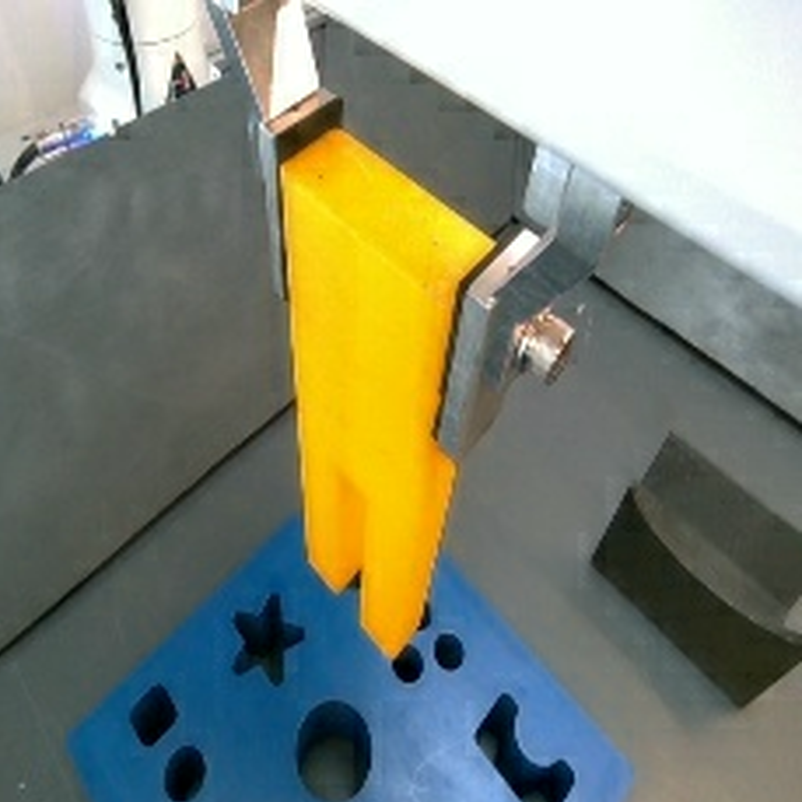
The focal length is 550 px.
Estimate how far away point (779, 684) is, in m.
0.375
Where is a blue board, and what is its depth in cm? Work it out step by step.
Position in the image: (471, 772)
Edge pixels: (99, 709), (579, 709)
Apparent span = 579 − 99 = 480 px
Real span ≈ 27.7 cm
Depth = focal length × real span ÷ apparent span = 550 × 27.7 ÷ 480 = 31.7 cm
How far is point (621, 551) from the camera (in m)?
0.392
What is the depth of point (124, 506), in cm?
41.4
